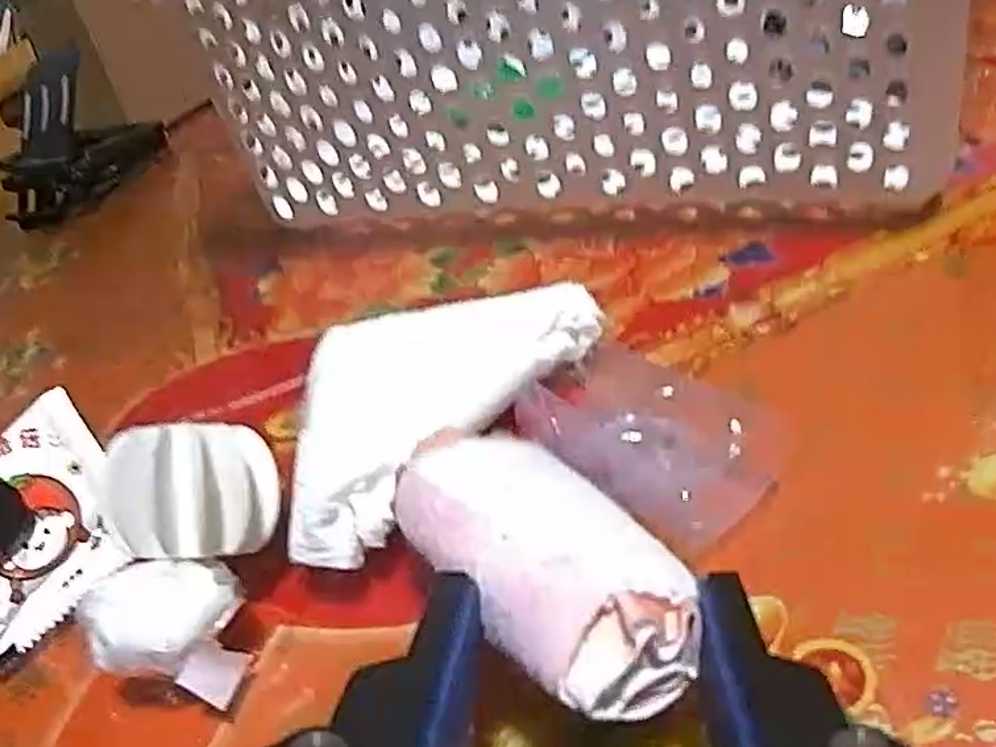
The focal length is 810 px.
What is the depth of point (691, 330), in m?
0.23
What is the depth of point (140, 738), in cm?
15.3
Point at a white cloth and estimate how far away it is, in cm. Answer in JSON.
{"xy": [398, 380], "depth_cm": 19.4}
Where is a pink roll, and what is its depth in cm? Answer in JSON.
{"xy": [589, 600], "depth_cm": 11.4}
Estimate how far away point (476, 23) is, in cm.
22.5
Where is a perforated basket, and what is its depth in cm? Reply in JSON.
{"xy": [727, 17], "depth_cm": 20.9}
